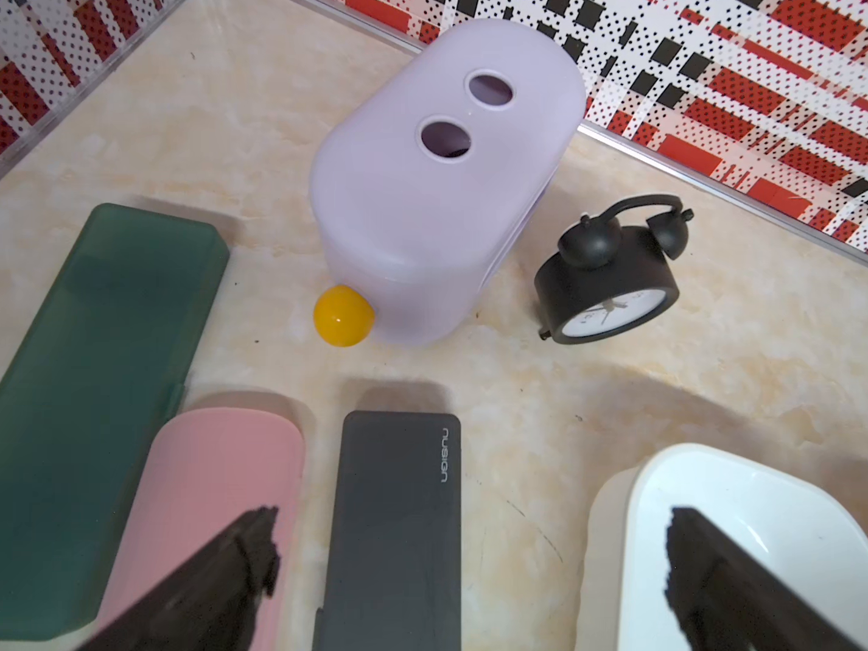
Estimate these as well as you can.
Input: From the camera's view, which way, left or right, would the gripper need to slide to meet the yellow ball?
Output: left
Input: If a grasp were aimed at the exact centre of this view, on which side of the pink case near (223, 466) would the gripper close, right or left?
Output: right
